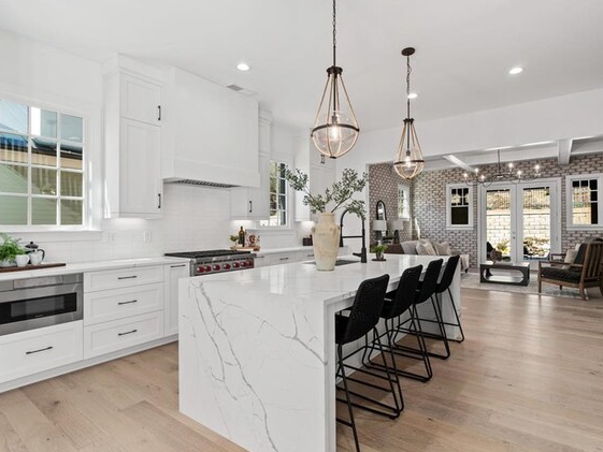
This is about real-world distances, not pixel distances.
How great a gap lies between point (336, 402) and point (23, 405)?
219 centimetres

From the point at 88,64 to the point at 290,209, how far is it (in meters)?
3.50

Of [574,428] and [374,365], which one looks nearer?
[574,428]

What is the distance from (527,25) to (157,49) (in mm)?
3505

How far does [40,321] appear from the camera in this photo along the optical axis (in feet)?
9.60

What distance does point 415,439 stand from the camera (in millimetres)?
2034

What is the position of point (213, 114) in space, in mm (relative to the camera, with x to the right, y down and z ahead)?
(-1078, -1374, 4434)

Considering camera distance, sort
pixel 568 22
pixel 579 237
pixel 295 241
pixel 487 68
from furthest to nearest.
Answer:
pixel 579 237
pixel 295 241
pixel 487 68
pixel 568 22

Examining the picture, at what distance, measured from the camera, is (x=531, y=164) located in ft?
28.7

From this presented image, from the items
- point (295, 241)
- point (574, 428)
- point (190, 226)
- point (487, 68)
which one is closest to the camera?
point (574, 428)

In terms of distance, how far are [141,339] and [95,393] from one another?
87cm

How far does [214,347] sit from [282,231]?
394cm

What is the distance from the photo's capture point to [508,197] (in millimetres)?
9162

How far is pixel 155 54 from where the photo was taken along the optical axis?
3723 mm

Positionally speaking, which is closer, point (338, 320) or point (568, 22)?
point (338, 320)

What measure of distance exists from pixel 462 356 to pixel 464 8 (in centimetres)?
304

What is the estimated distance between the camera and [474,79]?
14.1 ft

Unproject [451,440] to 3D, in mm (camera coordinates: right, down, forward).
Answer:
(863, 1231, 2019)

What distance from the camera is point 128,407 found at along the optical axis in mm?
2483

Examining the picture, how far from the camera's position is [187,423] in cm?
227

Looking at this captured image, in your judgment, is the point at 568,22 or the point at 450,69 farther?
the point at 450,69

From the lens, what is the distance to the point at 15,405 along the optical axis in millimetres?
2575

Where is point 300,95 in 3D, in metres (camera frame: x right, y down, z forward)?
(-0.01, -1.79, 4.89)
